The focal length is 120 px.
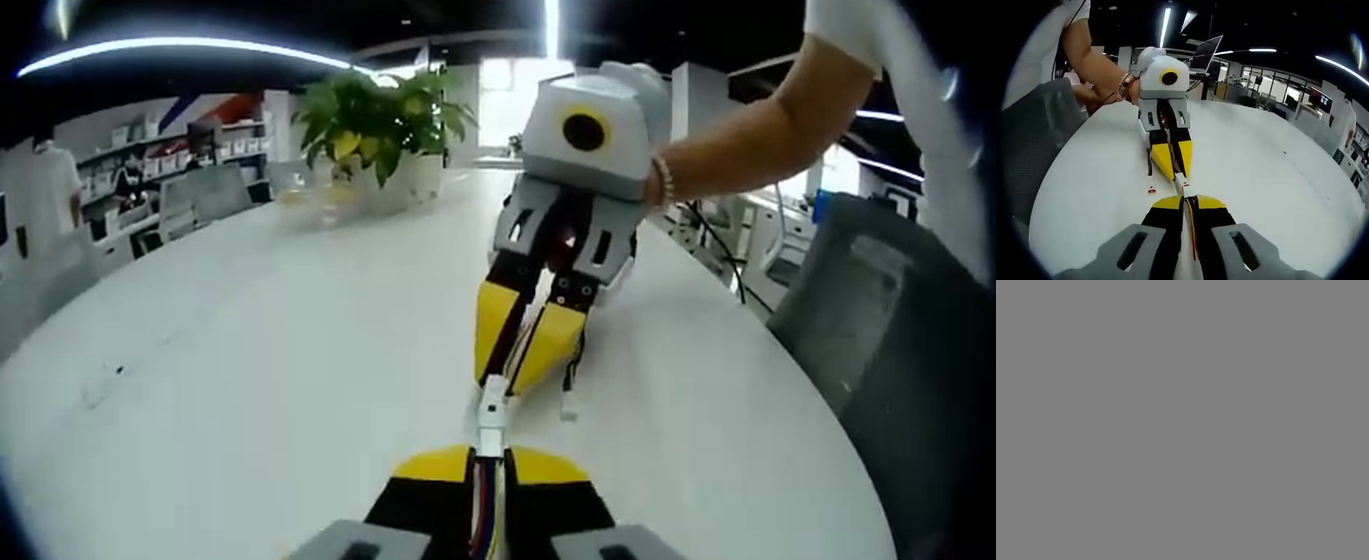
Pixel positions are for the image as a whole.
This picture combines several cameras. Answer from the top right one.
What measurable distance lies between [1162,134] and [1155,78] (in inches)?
3.21

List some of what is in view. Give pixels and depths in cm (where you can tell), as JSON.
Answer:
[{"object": "orange wire", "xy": [1191, 233]}, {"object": "bench", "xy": [1276, 192], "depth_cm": 16.4}]

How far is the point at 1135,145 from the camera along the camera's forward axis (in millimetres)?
231

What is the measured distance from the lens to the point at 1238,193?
0.534 ft

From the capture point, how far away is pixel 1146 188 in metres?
0.154

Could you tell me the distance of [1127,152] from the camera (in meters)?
0.209

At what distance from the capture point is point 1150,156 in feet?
0.681

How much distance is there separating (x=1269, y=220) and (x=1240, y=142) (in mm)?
218

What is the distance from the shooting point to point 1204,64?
0.566 meters

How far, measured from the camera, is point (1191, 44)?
177.68 inches

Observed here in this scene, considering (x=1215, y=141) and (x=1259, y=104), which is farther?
(x=1259, y=104)

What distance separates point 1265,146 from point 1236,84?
215.18 inches

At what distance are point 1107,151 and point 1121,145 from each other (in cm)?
3.3

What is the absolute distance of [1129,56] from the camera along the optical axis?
4751 mm

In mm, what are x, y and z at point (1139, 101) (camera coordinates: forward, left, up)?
(182, 76, 66)

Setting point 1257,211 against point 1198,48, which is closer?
point 1257,211

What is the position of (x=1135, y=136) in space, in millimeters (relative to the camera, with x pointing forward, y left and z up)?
(260, 116, 14)

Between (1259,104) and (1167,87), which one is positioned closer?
(1167,87)
